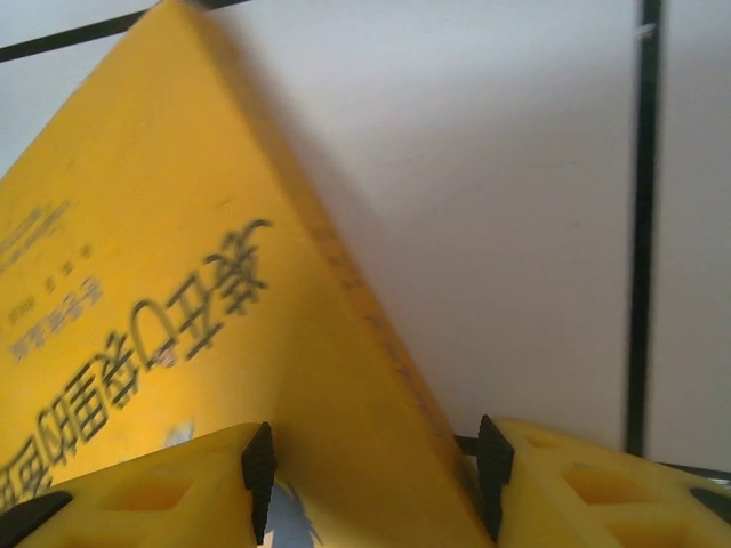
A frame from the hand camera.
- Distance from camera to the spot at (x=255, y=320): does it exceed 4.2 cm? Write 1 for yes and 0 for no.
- 1
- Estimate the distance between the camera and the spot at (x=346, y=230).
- 9.8 cm.
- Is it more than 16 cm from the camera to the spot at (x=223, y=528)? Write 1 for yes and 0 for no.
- 0
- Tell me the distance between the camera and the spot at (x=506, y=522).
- 7.6 cm.
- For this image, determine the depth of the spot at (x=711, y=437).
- 7.8 cm.
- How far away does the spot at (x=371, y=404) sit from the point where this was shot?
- 9.2 cm.
